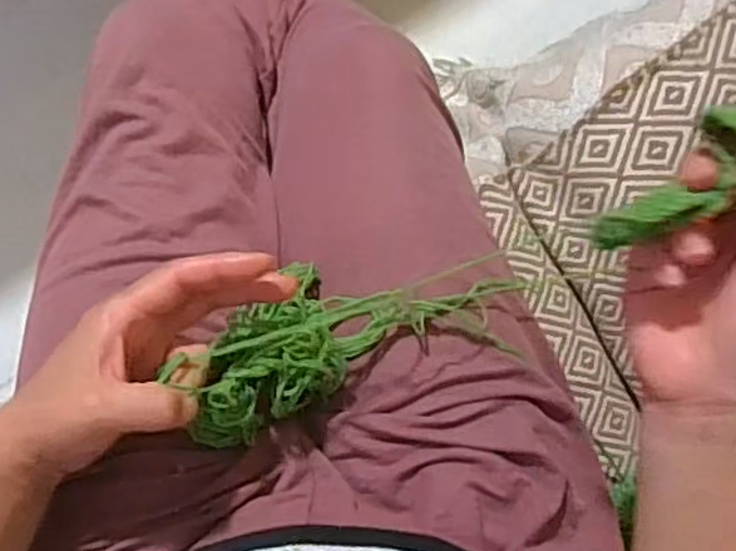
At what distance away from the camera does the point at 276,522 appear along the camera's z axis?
388 mm

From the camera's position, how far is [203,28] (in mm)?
511

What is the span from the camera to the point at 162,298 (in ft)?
1.171

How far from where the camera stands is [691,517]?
338 mm

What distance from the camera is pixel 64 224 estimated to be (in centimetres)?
45.7

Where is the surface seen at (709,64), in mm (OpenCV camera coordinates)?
(209, -125, 516)

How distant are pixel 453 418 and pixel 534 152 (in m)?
0.215

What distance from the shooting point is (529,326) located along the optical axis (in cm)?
46.7

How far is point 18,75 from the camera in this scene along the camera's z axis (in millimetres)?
877

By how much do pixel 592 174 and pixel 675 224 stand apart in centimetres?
21.3

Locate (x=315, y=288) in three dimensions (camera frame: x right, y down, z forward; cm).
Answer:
(-3.1, 1.0, 45.7)

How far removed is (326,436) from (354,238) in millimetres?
115

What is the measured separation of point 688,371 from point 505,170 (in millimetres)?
245

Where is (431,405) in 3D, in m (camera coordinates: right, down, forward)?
(0.034, 0.072, 0.420)

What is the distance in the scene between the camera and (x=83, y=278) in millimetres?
437

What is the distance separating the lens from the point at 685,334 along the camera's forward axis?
33.3 centimetres

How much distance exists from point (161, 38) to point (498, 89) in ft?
0.768

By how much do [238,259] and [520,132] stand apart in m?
0.268
